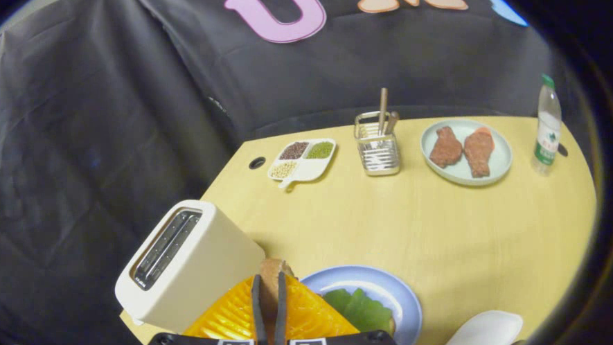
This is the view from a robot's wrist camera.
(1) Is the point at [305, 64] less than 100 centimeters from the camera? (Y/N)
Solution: Y.
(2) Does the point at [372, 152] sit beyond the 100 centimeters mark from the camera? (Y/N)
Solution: N.
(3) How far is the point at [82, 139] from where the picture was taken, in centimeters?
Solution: Approx. 42.1 centimeters.
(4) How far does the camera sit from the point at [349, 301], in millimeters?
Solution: Approx. 244 millimeters.
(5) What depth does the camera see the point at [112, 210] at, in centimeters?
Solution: Approx. 48.9 centimeters.
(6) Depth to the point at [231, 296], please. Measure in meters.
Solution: Approx. 0.100 meters.
